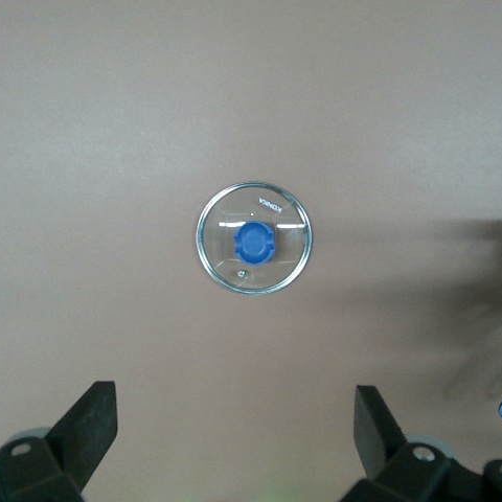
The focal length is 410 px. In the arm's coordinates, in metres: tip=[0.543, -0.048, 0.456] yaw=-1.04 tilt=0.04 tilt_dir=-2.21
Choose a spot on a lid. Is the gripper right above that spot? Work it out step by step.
Lid: pixel (254, 232)
Where the gripper would land: (249, 262)
Error right in the picture ≈ 0.008 m
Error up in the picture ≈ 0.042 m
Picture right, in the arm's axes = (cos(yaw), sin(yaw)) = (cos(-1.04), sin(-1.04)) = (0.506, -0.862)
Picture up, in the arm's axes = (-sin(yaw), cos(yaw)) = (0.862, 0.506)
Move = error right * picture right + error up * picture up = 0.008 * (0.506, -0.862) + 0.042 * (0.862, 0.506) = (0.040, 0.014) m
Goal = tip + move = (0.543, -0.048) + (0.040, 0.014) = (0.583, -0.034) m
Distance to move = sqrt(0.040^2 + 0.014^2) = 0.042 m
Lined up (within 0.02 m)? 0.042 >= 0.02, so no
